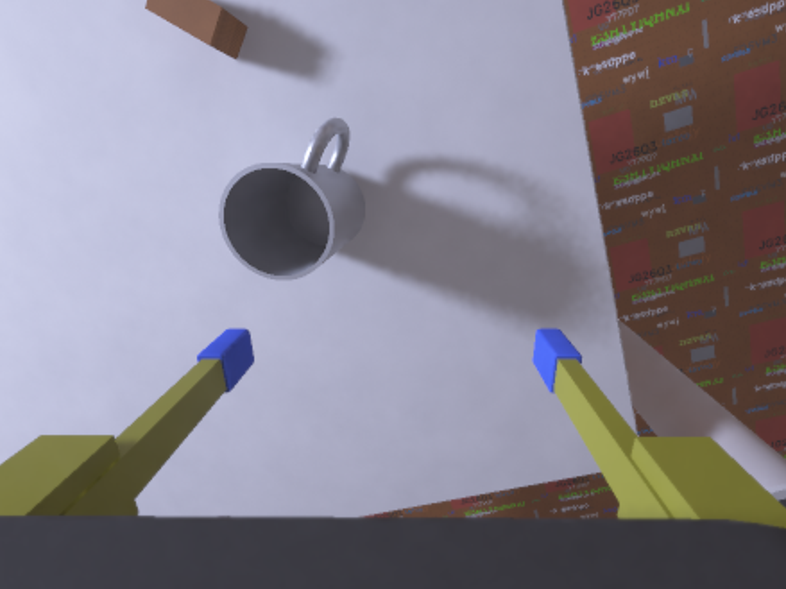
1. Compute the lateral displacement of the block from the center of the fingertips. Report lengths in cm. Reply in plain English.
Relative to the jaws, the side-to-side position of the block is 14.3 cm left.
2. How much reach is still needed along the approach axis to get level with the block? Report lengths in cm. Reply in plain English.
Moving straight along its axis, the tool tip reaches the level of the block after 16.5 cm.
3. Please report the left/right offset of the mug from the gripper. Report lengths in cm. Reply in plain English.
Relative to the jaws, the side-to-side position of the mug is 10.0 cm left.
